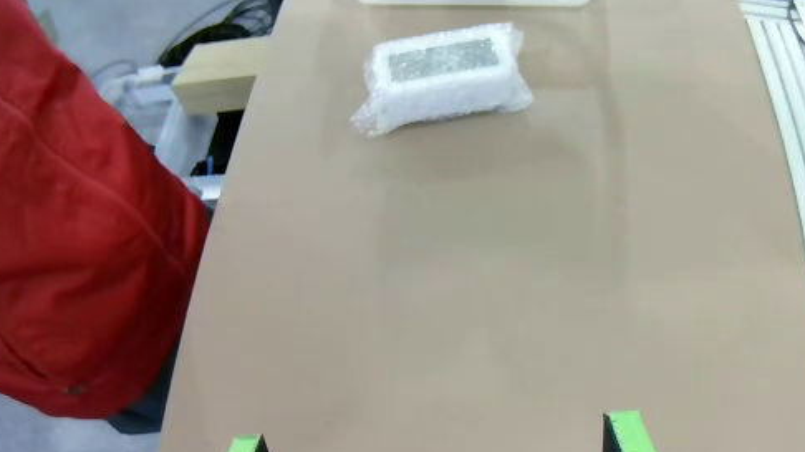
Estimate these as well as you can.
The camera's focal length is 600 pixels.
Q: how long is the wrapped clock at (446, 78)
A: 0.153 m.
Q: what is distance between the table at (525, 330) and the wrapped clock at (446, 78)
A: 0.254 m.
Q: Where along the depth axis is the table at (525, 330), counting from the camera?
A: 0.512 m.
Q: What's the distance to the wrapped clock at (446, 78) from the camera position?
A: 0.568 m.
